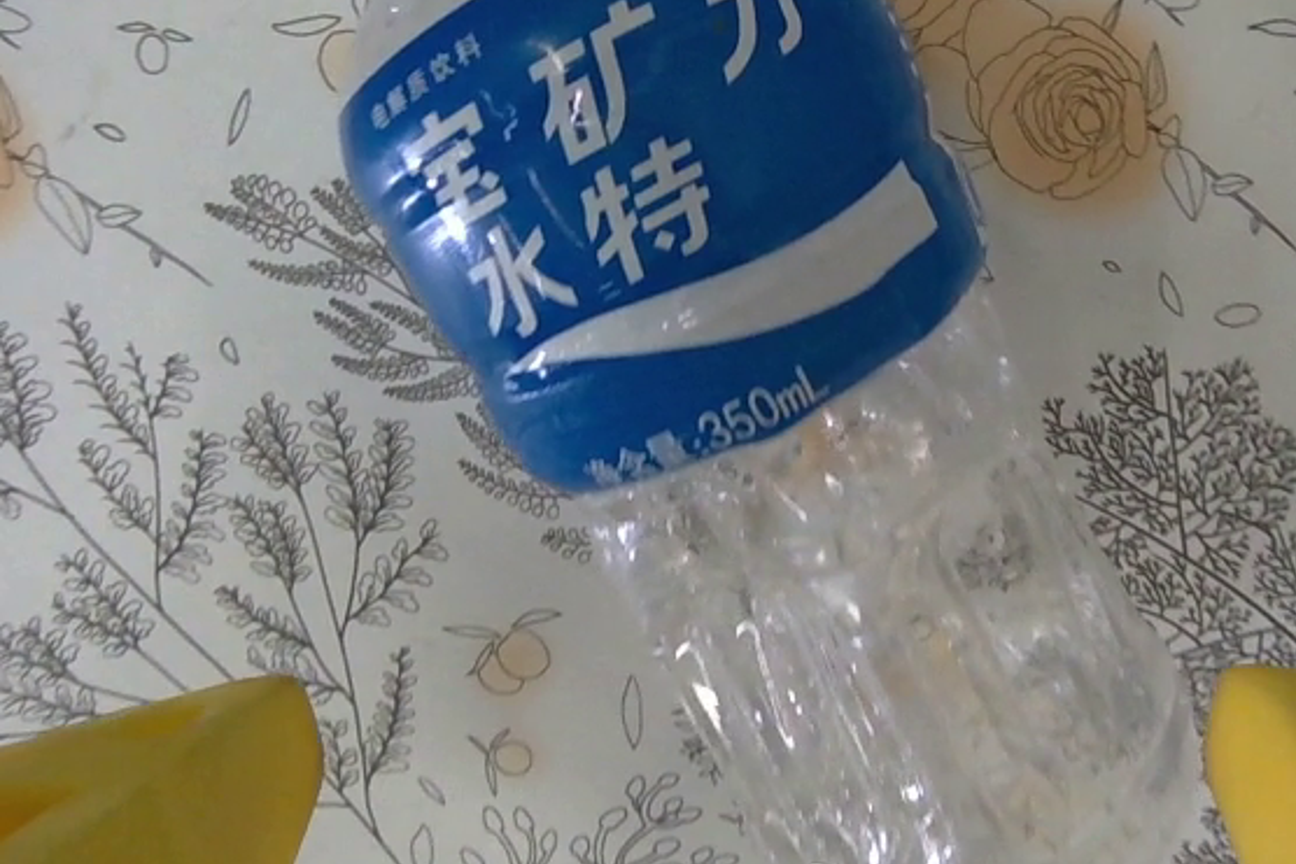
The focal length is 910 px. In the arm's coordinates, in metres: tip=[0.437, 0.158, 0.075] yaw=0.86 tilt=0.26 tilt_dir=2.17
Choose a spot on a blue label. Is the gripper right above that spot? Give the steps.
Blue label: at (702, 322)
Spot straight below the gripper: (734, 515)
Error right in the image ≈ -0.005 m
Error up in the image ≈ 0.042 m
Image right, in the arm's axes = (cos(yaw), sin(yaw)) = (cos(0.86), sin(0.86)) = (0.652, 0.758)
Image up, in the arm's axes = (-sin(yaw), cos(yaw)) = (-0.758, 0.652)
Move = error right · image right + error up · image up = -0.005 · (0.652, 0.758) + 0.042 · (-0.758, 0.652) = (-0.035, 0.024) m
Goal = tip + move = (0.437, 0.158) + (-0.035, 0.024) = (0.402, 0.182) m
Distance to move = √((-0.035)² + 0.024²) = 0.042 m
Lined up (within 0.02 m)? 0.042 ≥ 0.02, so no
